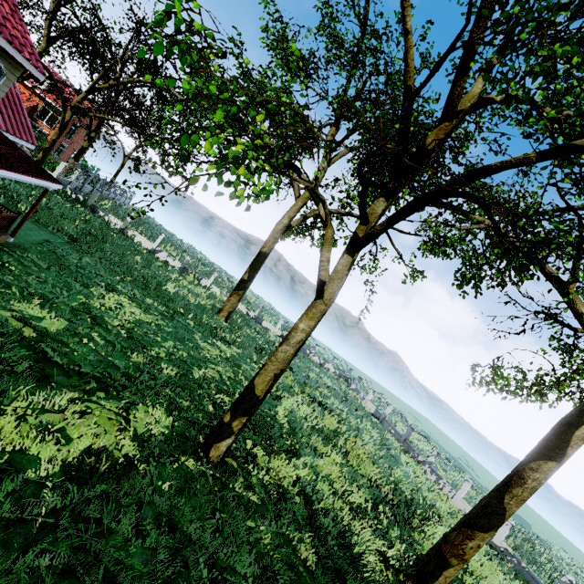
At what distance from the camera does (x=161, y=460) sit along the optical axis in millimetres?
7465

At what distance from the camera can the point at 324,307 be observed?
374 inches

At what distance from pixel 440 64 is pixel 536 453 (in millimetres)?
12074

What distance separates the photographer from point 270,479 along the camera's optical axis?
954 centimetres

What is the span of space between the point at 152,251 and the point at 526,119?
99.1 feet

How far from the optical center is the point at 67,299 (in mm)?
11250

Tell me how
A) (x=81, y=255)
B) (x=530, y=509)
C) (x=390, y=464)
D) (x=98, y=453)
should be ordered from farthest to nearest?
(x=530, y=509)
(x=390, y=464)
(x=81, y=255)
(x=98, y=453)

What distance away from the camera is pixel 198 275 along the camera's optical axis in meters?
30.9

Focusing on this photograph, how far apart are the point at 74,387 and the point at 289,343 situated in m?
5.95

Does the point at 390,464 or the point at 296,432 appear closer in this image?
the point at 296,432

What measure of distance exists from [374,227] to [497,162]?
339cm

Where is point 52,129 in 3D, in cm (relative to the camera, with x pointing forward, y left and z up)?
(3528, 2894, 1968)

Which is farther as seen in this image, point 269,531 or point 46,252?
point 46,252

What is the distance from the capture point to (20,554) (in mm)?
4285

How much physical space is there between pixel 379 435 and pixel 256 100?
2750 centimetres

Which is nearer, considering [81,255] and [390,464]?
[81,255]

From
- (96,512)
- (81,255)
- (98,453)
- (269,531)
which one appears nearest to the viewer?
(96,512)

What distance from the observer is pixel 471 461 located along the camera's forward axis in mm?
67188

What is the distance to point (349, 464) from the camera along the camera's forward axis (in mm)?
15359

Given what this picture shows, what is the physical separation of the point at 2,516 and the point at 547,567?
3675 cm

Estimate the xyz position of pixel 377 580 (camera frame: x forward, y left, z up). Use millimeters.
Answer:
(8898, -2600, -8801)

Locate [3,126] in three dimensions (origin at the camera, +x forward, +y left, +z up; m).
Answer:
(13.16, 13.02, 7.47)

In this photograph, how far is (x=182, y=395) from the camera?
1075 cm
